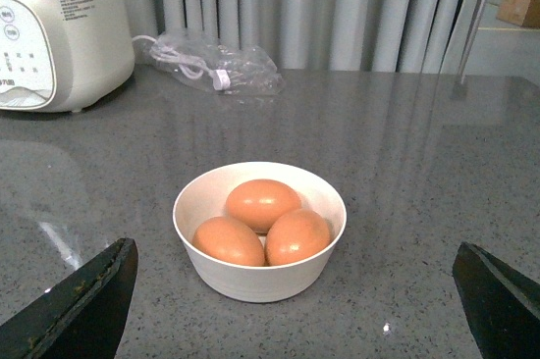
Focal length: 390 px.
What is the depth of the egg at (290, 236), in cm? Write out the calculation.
Real span ≈ 4.4 cm
Edges: (265, 243), (328, 227)
Span in pixels = √((328 − 265)² + (243 − 227)²) = 65 px
Depth = focal length × real span / span in pixels = 390 × 4.4 / 65 = 26.4 cm
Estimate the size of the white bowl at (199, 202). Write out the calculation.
Real span ≈ 11.0 cm
Edges: (177, 231), (342, 231)
Span in pixels = 342 − 177 = 165 px
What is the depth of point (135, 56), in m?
0.699
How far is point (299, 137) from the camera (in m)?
0.470
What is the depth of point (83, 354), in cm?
7.6
